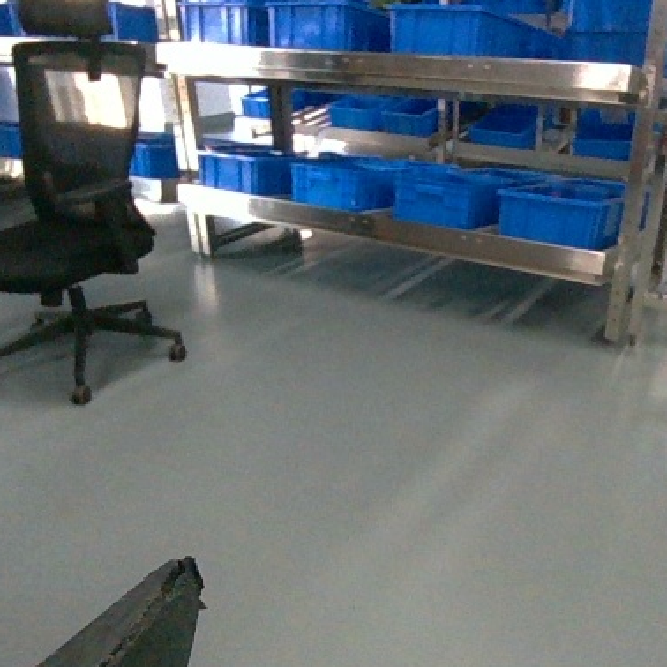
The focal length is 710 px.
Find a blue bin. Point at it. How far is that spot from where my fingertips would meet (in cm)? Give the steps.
Where the fingertips would meet: at (478, 578), depth ≈ 10.1 cm
Blue bin: at (574, 214), depth ≈ 223.0 cm
Ahead = object depth - fingertip depth = 223.0 - 10.1 = 212.9 cm
Right of the fingertips ≈ 49.2 cm
Down from the fingertips ≈ -66.7 cm
Distance = √(ahead² + right² + down²) = √(212.9² + 49.2² + (-66.7)²) = 228.5 cm
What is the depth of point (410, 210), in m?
2.557
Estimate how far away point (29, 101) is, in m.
2.221
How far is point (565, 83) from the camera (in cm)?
203.9
